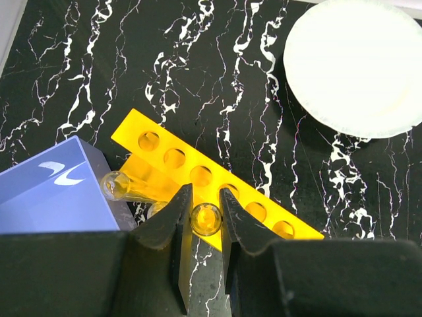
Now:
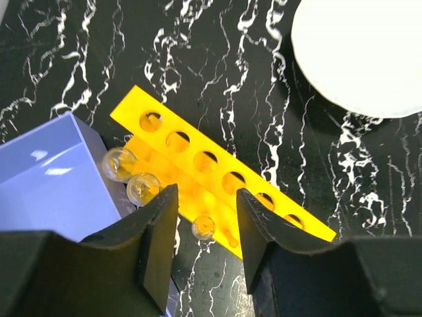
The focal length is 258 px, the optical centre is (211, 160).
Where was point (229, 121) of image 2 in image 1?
[225, 140]
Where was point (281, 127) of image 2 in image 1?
[274, 145]
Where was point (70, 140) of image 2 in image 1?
[76, 159]
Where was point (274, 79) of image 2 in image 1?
[268, 99]
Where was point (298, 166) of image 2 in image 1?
[290, 182]
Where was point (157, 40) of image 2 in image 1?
[157, 63]
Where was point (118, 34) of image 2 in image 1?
[120, 57]
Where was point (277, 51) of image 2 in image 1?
[271, 72]
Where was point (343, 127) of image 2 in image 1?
[333, 144]
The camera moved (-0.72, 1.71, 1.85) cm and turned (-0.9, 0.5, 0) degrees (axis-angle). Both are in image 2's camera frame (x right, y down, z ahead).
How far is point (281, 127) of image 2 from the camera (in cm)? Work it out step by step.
Same point in image 1: (274, 145)
Lens distortion: small
With the camera's turn undone = (274, 145) rotated by (0.9, -0.5, 0) degrees = (272, 141)
Shift in y = 141 − 127 = 14 px
Pixels from centre = 141 − 160 = -19 px
Depth = (focal length × move down − pixels from centre × move ahead) / shift = (258 × 1.71 − (-19) × 1.85) / 14 = (441.18 − (-35.15)) / 14 = 476.33 / 14 = 34.0 cm
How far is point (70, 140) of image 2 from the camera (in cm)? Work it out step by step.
Same point in image 1: (76, 159)
Lens distortion: small
With the camera's turn undone = (76, 159) rotated by (0.9, -0.5, 0) degrees = (73, 155)
Shift in y = 155 − 140 = 15 px
Pixels from centre = 155 − 160 = -5 px
Depth = (focal length × move down − pixels from centre × move ahead) / shift = (258 × 1.71 − (-5) × 1.85) / 15 = (441.18 − (-9.25)) / 15 = 450.43 / 15 = 30.0 cm
